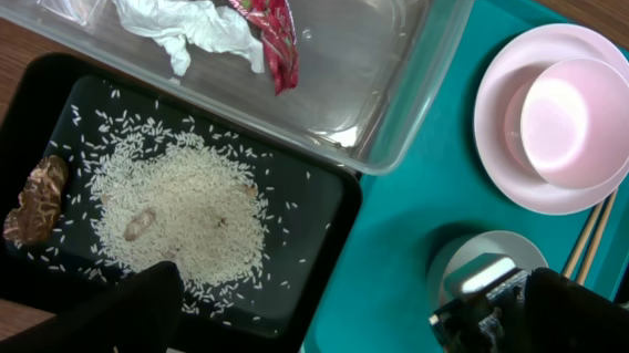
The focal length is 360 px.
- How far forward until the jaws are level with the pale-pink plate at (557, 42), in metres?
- 0.294 m
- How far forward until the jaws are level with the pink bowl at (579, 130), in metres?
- 0.270 m
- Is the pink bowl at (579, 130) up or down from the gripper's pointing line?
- down
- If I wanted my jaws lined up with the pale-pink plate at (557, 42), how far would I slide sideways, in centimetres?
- right 19.9 cm
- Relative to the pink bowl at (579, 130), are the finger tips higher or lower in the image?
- lower
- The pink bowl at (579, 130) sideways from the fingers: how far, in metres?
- right 0.230 m
